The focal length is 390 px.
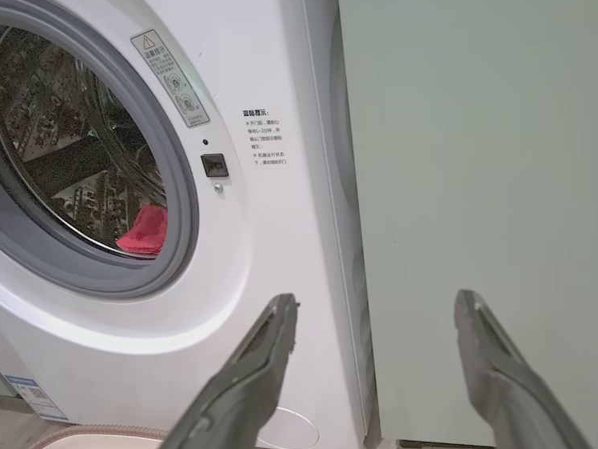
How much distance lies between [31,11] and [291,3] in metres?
0.237

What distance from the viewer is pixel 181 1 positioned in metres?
0.314

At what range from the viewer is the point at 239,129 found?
35.1cm

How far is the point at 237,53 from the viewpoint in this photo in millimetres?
320

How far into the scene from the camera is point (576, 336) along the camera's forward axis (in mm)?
361

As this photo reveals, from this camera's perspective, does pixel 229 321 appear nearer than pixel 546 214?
No

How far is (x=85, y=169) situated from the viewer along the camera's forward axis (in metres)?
0.782

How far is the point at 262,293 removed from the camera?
1.448 feet

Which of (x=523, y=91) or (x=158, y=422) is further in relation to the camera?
(x=158, y=422)

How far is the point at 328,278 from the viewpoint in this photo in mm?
410

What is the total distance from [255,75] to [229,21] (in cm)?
4.1

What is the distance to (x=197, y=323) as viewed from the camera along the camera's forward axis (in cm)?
53.1

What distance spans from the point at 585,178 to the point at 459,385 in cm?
28.4

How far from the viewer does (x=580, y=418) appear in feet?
1.365

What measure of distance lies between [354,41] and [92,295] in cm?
47.9

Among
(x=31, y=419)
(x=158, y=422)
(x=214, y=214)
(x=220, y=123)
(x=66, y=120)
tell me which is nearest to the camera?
(x=220, y=123)

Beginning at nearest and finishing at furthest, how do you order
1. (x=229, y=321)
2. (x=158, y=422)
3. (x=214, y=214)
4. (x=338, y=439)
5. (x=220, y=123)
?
1. (x=220, y=123)
2. (x=214, y=214)
3. (x=229, y=321)
4. (x=338, y=439)
5. (x=158, y=422)

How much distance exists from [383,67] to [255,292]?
269 mm

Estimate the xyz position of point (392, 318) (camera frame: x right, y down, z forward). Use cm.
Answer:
(10.2, 10.4, 41.6)

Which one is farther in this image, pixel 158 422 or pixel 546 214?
pixel 158 422

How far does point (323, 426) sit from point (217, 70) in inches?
18.66

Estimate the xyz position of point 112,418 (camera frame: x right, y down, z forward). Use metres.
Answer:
(-0.310, 0.328, 0.698)

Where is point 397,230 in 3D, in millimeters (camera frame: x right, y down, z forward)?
(93, 7, 361)
